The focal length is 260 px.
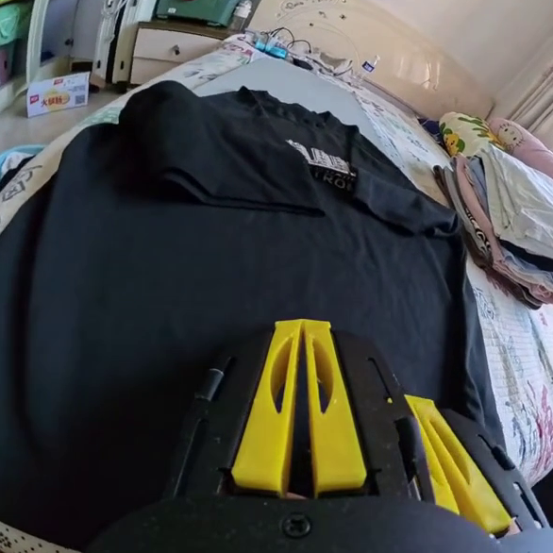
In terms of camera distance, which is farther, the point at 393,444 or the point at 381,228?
the point at 381,228

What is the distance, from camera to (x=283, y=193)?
0.926ft

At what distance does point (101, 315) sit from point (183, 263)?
2.73 inches

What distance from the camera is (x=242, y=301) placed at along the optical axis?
0.19 metres

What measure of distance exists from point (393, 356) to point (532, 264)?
49.4 cm

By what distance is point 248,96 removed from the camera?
0.46 meters

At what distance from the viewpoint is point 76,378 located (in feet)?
0.39

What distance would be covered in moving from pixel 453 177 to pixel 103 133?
0.78 meters

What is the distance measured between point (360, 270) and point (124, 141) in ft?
0.97

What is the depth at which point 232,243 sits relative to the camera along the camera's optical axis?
0.724ft

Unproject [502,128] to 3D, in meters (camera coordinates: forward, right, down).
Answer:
(1.092, 1.295, -0.958)

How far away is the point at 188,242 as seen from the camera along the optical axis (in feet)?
0.67

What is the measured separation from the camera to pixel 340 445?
0.06 metres

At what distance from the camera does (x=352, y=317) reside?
0.715 ft

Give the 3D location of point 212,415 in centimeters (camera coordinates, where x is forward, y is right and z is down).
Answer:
(7.3, -2.1, 4.2)

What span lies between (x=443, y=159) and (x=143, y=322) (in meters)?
1.36

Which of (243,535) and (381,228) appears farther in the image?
(381,228)

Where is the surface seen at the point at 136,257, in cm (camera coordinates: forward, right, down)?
(18.0, -10.2, -1.7)

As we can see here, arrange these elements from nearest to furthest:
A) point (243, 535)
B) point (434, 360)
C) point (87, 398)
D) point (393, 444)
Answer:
point (243, 535), point (393, 444), point (87, 398), point (434, 360)

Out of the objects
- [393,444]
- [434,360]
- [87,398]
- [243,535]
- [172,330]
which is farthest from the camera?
[434,360]

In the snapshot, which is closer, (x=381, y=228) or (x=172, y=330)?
(x=172, y=330)

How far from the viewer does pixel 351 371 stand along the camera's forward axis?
8.8cm

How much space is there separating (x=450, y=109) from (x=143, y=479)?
261.8cm
